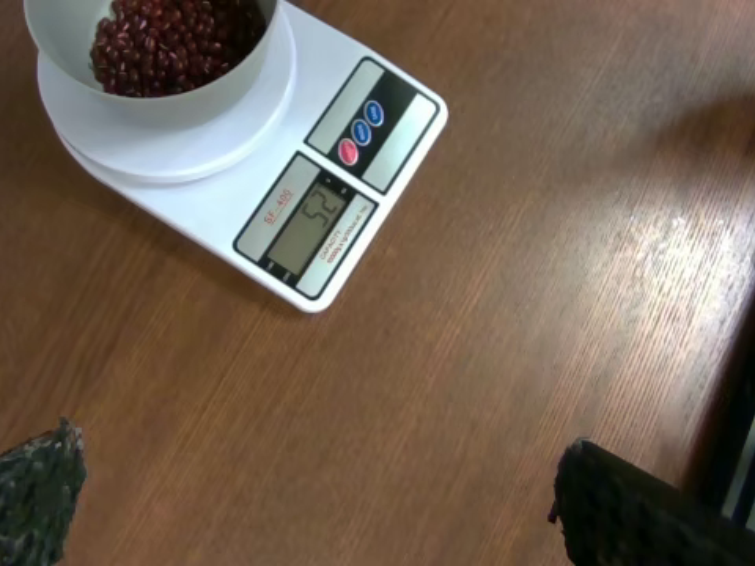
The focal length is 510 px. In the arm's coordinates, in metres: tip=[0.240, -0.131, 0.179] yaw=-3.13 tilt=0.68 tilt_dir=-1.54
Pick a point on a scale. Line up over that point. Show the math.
Scale: at (276, 181)
Where the gripper would land: (330, 421)
Offset right in the picture ≈ -0.030 m
Offset up in the picture ≈ 0.130 m
Picture right, in the arm's axes = (cos(yaw), sin(yaw)) = (cos(-3.13), sin(-3.13)) = (-1.000, -0.012)
Picture up, in the arm's axes = (-sin(yaw), cos(yaw)) = (0.012, -1.000)
Move = offset right × picture right + offset up × picture up = -0.030 × (-1.000, -0.012) + 0.130 × (0.012, -1.000) = (0.032, -0.130) m
Target = tip + move = (0.240, -0.131) + (0.032, -0.130) = (0.272, -0.261) m
Distance to move = √(0.032² + (-0.130)²) = 0.134 m
Lined up to begin with (within 0.02 m)? 0.134 ≥ 0.02, so no
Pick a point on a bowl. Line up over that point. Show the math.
Bowl: at (203, 99)
Where the gripper would land: (330, 421)
Offset right in the picture ≈ -0.061 m
Offset up in the picture ≈ 0.152 m
Picture right, in the arm's axes = (cos(yaw), sin(yaw)) = (cos(-3.13), sin(-3.13)) = (-1.000, -0.012)
Picture up, in the arm's axes = (-sin(yaw), cos(yaw)) = (0.012, -1.000)
Move = offset right × picture right + offset up × picture up = -0.061 × (-1.000, -0.012) + 0.152 × (0.012, -1.000) = (0.063, -0.151) m
Target = tip + move = (0.240, -0.131) + (0.063, -0.151) = (0.303, -0.282) m
Distance to move = √(0.063² + (-0.151)²) = 0.164 m
Lined up to begin with (within 0.02 m)? 0.164 ≥ 0.02, so no
